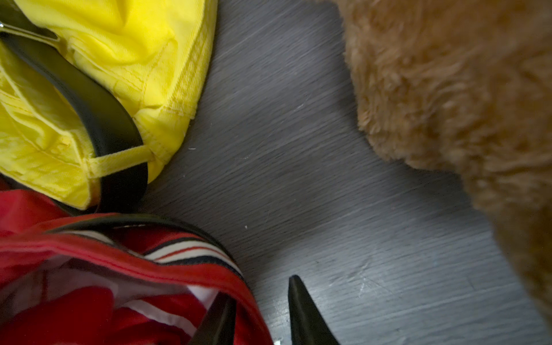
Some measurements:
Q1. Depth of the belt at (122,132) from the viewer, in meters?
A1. about 0.140 meters

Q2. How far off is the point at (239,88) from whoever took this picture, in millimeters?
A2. about 162 millimeters

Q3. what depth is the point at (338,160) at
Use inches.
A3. about 5.5 inches

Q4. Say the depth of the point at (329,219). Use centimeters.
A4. about 14.1 centimeters

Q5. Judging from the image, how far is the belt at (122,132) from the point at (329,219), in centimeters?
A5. about 16.2 centimeters

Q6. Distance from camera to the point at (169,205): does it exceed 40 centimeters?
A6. no

